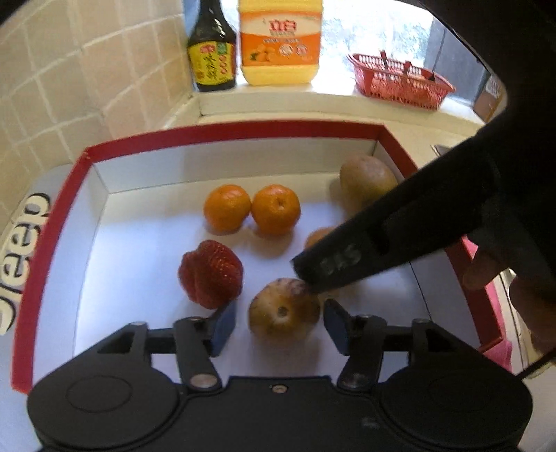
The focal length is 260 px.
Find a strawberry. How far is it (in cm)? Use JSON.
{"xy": [211, 273], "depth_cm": 15.4}
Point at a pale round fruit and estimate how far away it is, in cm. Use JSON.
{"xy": [283, 309], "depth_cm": 13.1}
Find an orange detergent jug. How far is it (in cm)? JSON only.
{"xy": [279, 42], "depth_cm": 34.0}
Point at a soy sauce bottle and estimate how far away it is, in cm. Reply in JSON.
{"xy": [211, 49], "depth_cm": 33.4}
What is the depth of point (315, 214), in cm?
24.0
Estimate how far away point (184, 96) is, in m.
0.376
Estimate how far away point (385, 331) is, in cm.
8.7
